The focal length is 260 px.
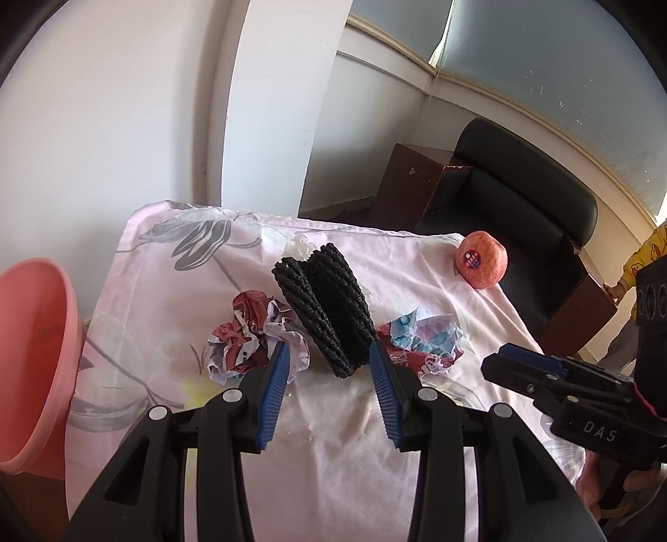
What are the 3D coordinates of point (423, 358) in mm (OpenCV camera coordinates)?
(69, 57, 181)

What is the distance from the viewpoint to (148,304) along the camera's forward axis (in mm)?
187

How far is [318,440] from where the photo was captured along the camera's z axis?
15.3cm

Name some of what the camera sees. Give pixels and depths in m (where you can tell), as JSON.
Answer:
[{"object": "crumpled red-and-white wrapper", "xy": [250, 338], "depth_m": 0.170}, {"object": "black foam net", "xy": [327, 309]}, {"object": "pink flowered cloth", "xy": [167, 267], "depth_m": 0.224}, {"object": "apple", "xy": [482, 265], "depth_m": 0.301}, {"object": "pink bin", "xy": [38, 359]}]

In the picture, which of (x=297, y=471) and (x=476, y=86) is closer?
(x=297, y=471)

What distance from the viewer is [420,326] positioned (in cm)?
23.1

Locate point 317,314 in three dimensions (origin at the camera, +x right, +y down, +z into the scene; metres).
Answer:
(-0.009, 0.021, 0.172)

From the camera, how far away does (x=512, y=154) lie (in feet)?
2.806

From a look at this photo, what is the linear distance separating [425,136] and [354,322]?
157.0 cm

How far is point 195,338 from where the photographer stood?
0.183m

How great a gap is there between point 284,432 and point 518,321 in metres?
0.332

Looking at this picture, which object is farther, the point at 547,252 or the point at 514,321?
the point at 547,252

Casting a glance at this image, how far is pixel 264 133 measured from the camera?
517mm

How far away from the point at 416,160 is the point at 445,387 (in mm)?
698

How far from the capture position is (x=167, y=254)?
0.771 feet

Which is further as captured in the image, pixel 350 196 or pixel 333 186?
pixel 350 196

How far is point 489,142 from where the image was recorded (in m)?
0.905

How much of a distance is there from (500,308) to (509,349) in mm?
191
